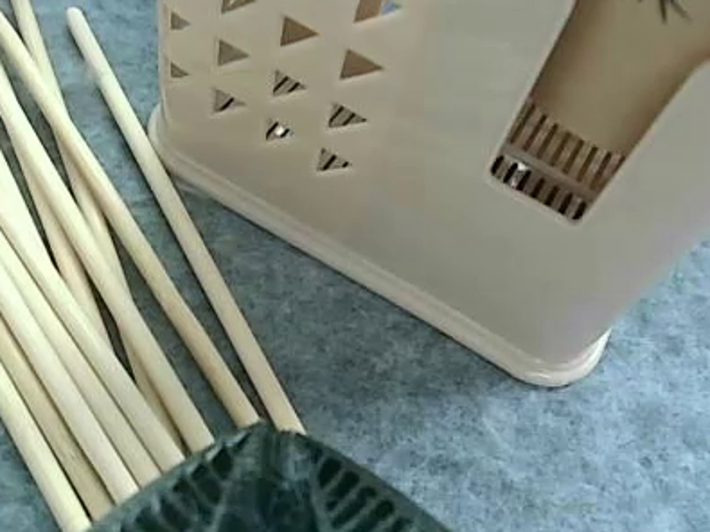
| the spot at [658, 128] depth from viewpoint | 15.0 cm |
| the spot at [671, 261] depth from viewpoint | 17.8 cm |
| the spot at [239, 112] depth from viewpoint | 20.2 cm |
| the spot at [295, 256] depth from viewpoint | 22.4 cm |
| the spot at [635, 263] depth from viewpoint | 17.8 cm |
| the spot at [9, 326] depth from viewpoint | 18.5 cm |
